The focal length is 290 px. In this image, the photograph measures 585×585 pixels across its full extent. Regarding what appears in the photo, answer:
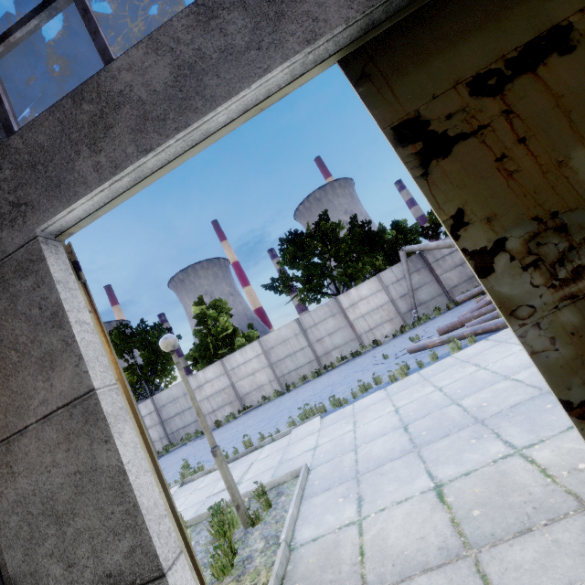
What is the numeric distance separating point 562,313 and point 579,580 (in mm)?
1786

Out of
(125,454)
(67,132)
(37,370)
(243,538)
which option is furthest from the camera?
(243,538)

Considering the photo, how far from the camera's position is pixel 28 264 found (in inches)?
92.7

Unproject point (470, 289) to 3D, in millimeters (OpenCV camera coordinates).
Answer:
(10428, -188, 17156)

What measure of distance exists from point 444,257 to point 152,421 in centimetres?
2191

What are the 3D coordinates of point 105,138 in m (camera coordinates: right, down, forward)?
(-1.48, -1.22, 2.32)

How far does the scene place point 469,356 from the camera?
7.22 meters

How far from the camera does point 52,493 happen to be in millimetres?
2135

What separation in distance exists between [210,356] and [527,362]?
59.5 ft

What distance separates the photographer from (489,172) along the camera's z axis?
6.47 ft

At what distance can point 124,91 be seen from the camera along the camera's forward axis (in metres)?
2.32

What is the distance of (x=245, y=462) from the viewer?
8211 mm

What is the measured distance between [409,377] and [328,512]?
197 inches

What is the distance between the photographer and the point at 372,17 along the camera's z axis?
6.87 feet

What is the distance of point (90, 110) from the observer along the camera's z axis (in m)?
2.37

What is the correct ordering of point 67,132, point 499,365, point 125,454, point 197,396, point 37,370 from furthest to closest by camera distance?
point 197,396 → point 499,365 → point 67,132 → point 37,370 → point 125,454

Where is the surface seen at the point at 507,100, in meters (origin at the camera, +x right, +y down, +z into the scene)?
(1.46, -1.31, 1.99)

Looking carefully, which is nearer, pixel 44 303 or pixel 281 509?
pixel 44 303

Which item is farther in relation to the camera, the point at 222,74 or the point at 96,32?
the point at 96,32

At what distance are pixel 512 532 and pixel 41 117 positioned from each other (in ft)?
17.3

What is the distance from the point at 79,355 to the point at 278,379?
17.4 metres

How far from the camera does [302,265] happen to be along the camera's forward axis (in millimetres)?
21016

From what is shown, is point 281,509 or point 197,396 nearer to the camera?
point 281,509
